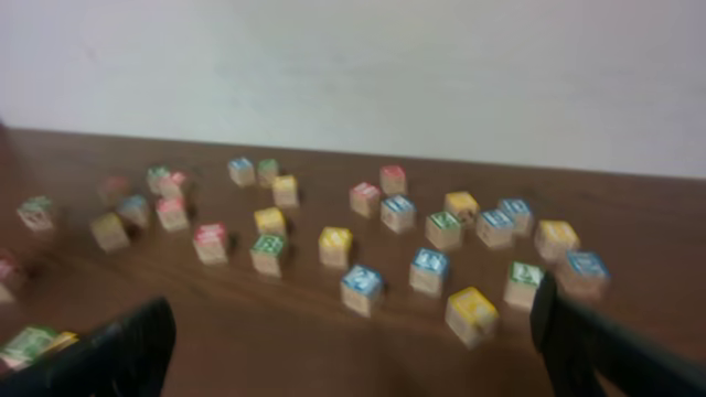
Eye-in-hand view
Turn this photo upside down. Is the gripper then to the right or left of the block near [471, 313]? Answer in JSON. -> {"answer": "right"}
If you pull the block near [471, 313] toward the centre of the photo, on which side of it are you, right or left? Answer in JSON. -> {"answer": "left"}
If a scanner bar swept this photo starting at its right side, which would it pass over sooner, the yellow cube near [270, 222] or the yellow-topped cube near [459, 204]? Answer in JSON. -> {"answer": "the yellow-topped cube"}
